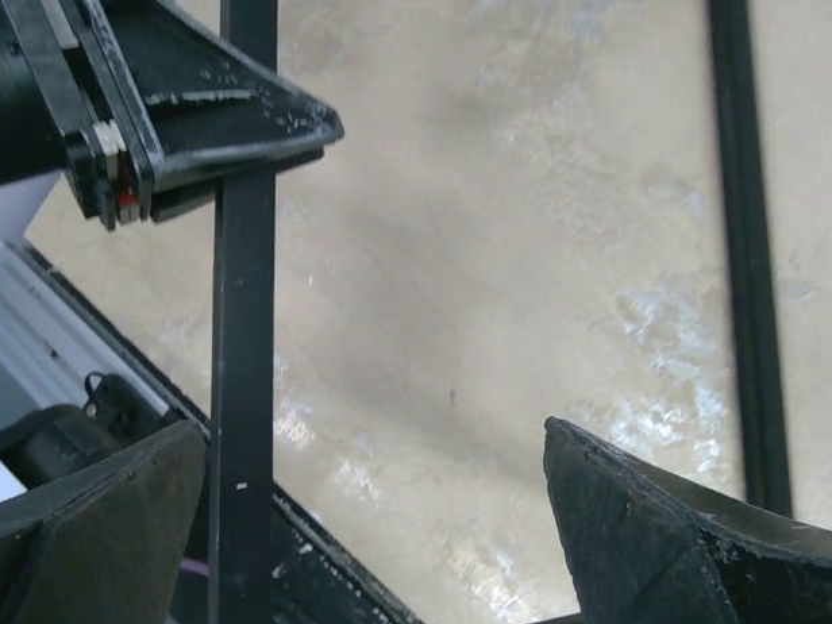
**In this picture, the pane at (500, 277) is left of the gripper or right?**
right

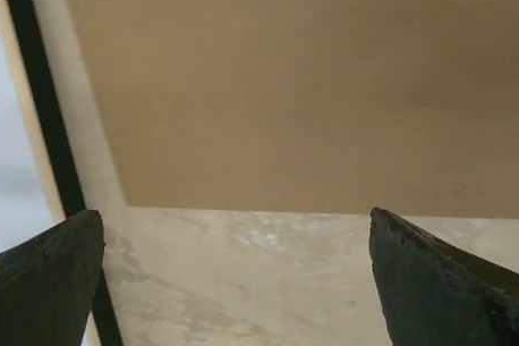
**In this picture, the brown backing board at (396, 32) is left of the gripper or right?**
right

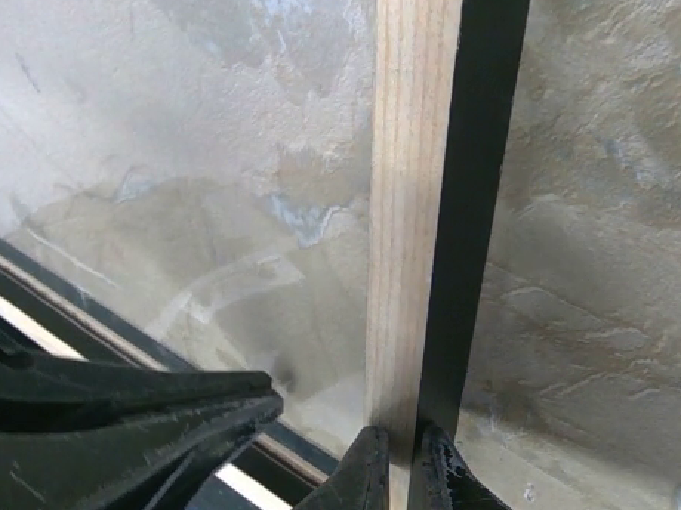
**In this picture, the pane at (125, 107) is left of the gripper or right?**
left

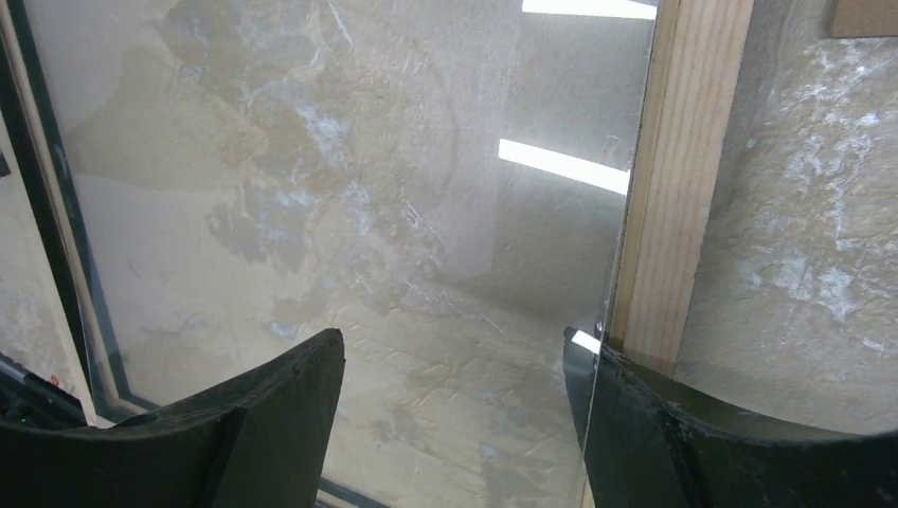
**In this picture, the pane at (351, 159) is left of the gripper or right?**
left

